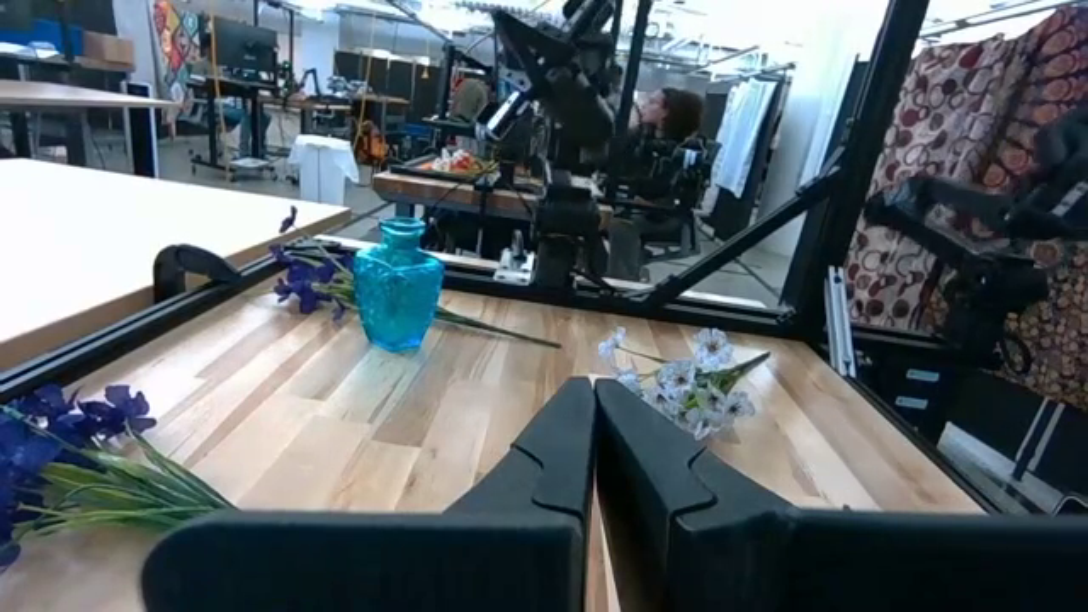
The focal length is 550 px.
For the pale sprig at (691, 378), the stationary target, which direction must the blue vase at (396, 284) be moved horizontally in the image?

Right

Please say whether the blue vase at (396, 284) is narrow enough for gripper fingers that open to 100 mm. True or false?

True

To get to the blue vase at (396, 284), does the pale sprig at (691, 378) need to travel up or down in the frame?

Up

